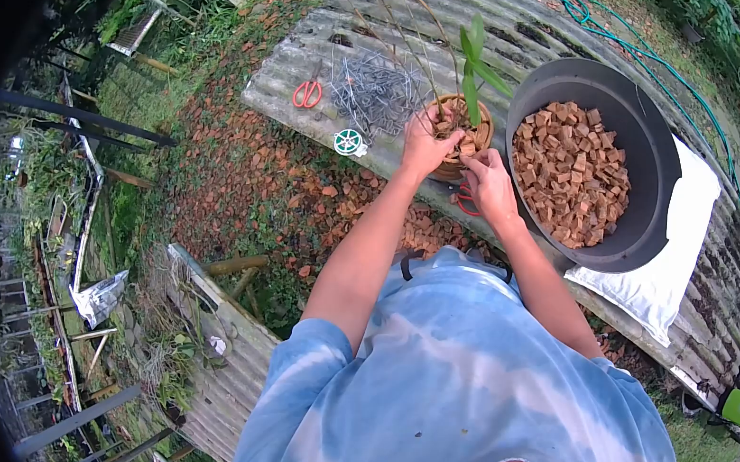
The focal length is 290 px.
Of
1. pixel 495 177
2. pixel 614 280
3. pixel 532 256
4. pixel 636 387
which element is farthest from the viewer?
pixel 614 280

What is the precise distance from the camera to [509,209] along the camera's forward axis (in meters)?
0.45

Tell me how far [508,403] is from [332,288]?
24.2 centimetres

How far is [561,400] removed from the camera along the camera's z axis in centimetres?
17.0

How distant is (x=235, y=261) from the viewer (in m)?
1.24

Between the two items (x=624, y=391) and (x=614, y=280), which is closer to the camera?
(x=624, y=391)

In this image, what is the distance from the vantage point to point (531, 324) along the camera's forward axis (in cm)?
30.3

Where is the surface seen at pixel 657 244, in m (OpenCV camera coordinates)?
(0.616, 0.014, 0.403)

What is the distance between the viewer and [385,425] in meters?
0.17

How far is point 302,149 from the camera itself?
150.8 centimetres

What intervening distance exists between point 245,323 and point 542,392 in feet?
3.20

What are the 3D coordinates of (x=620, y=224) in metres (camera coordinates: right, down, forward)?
(0.646, -0.032, 0.556)

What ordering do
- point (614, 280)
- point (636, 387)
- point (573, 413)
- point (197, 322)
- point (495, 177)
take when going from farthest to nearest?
1. point (197, 322)
2. point (614, 280)
3. point (495, 177)
4. point (636, 387)
5. point (573, 413)

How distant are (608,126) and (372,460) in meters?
0.86

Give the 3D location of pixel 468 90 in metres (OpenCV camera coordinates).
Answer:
(0.104, -0.161, 0.287)

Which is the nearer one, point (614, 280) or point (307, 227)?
point (614, 280)

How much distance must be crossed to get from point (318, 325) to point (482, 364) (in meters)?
0.18

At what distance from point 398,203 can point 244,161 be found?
1.42 meters

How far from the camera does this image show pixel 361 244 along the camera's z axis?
402 mm

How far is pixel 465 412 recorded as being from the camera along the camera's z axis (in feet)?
0.56

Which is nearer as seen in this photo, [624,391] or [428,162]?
[624,391]

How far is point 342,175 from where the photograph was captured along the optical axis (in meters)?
1.49

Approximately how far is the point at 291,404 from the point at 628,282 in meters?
0.84
